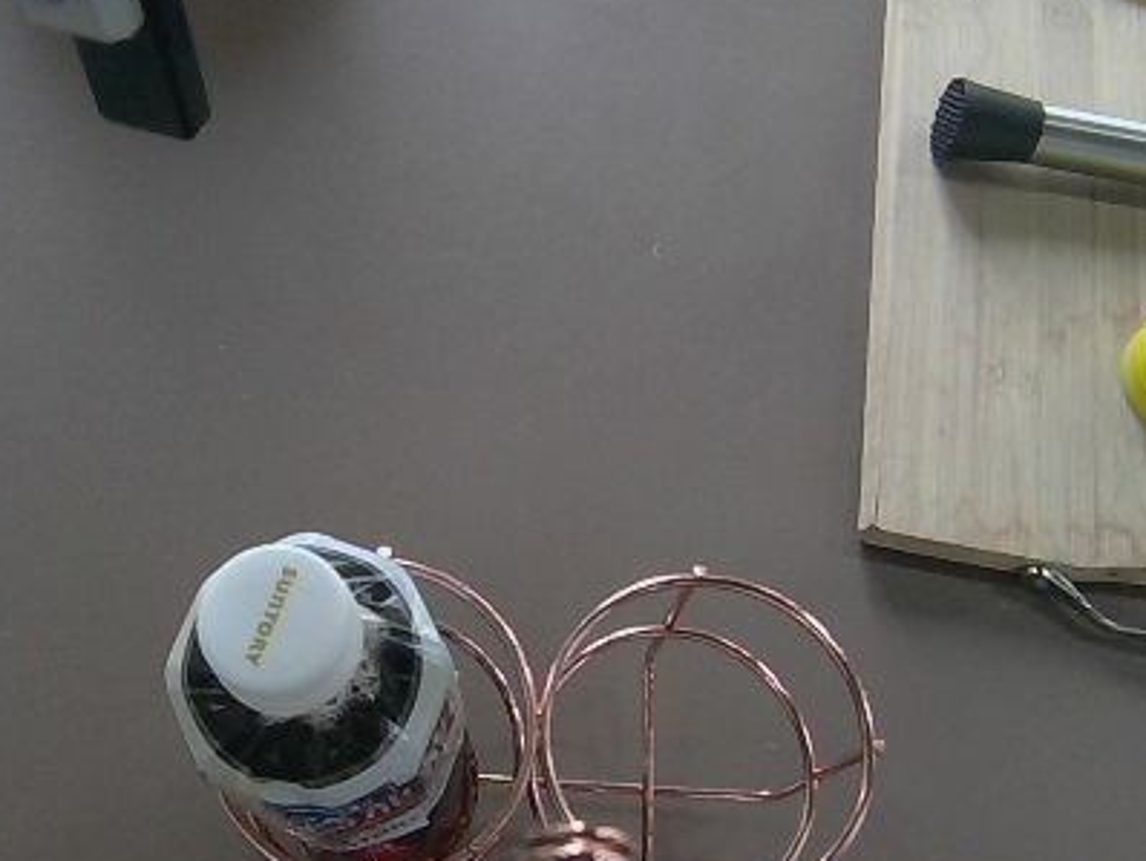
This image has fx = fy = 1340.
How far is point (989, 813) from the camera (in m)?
0.471
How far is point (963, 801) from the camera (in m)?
0.472
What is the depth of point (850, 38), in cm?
59.5
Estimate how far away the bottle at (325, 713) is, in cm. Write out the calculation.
Actual size ≈ 6.1 cm
Opposite edges: (205, 774), (447, 653)
Size in pixels = √((447 - 205)² + (774 - 653)²) = 271 px
Distance = focal length · actual size / size in pixels = 1340 · 6.1 / 271 = 30.2 cm
